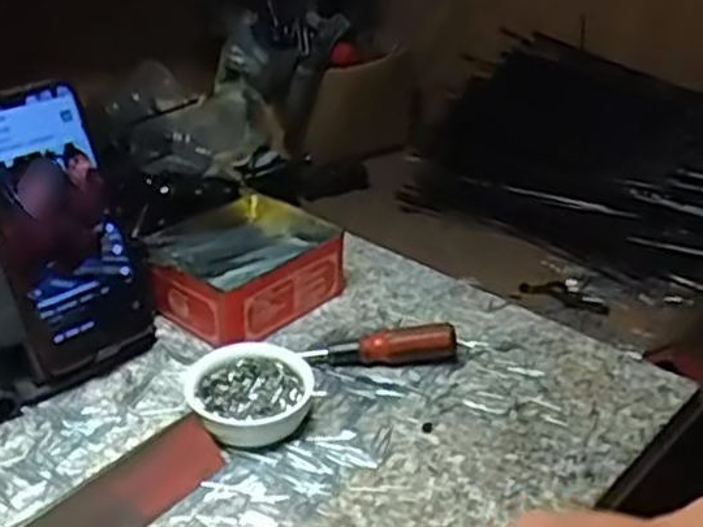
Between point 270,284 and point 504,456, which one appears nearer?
point 504,456

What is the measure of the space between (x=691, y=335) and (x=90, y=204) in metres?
0.418

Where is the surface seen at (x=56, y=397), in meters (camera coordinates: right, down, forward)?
(-0.181, 0.082, 0.517)

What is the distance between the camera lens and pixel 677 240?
2.288ft

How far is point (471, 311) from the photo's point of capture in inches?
24.06

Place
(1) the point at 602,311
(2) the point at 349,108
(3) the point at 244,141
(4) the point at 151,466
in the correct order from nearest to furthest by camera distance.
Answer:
(4) the point at 151,466 → (1) the point at 602,311 → (3) the point at 244,141 → (2) the point at 349,108

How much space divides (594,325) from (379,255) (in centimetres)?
17.3

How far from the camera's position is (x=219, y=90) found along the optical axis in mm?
885

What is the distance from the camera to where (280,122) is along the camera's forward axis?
0.852 m

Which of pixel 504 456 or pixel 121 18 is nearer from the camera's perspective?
pixel 504 456

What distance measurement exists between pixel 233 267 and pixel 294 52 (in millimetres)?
313

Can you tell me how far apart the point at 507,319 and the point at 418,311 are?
6.2 centimetres

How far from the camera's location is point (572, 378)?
1.796 feet

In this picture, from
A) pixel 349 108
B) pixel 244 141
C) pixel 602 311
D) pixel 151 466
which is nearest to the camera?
pixel 151 466

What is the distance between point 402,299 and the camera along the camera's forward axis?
0.627 m

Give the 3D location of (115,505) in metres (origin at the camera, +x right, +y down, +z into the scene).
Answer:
(-0.119, 0.122, 0.424)

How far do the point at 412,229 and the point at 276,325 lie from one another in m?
0.269

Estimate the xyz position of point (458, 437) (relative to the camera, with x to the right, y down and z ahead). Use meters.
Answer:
(0.062, 0.101, 0.496)

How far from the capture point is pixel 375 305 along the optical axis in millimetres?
619

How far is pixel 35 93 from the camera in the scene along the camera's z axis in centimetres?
50.6

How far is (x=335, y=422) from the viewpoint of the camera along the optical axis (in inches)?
19.78

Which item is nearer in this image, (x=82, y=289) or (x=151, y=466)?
(x=151, y=466)

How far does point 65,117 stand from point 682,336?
44.0 centimetres
